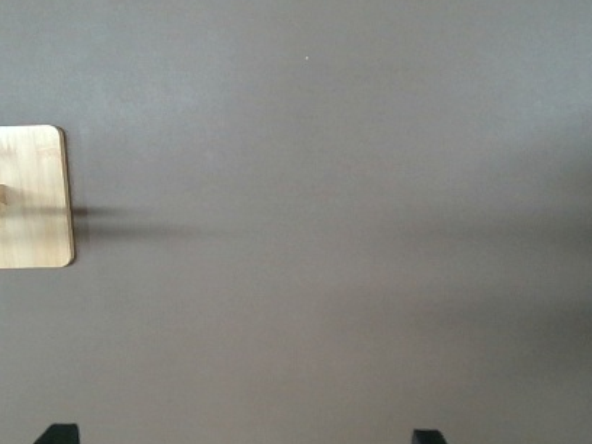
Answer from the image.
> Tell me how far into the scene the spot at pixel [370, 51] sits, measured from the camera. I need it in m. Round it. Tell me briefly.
In this image, the depth of the spot at pixel [370, 51] is roughly 0.62 meters.
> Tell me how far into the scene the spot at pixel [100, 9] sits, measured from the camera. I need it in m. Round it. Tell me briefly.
In this image, the depth of the spot at pixel [100, 9] is roughly 0.61 meters.
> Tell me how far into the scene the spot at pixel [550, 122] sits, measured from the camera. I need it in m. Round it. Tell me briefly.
In this image, the depth of the spot at pixel [550, 122] is roughly 0.63 meters.
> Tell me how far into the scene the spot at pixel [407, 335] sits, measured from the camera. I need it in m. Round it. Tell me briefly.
In this image, the depth of the spot at pixel [407, 335] is roughly 0.66 meters.
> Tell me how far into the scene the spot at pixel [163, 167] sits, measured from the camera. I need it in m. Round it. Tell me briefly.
In this image, the depth of the spot at pixel [163, 167] is roughly 0.63 meters.
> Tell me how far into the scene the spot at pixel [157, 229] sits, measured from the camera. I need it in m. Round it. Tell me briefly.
In this image, the depth of the spot at pixel [157, 229] is roughly 0.64 meters.
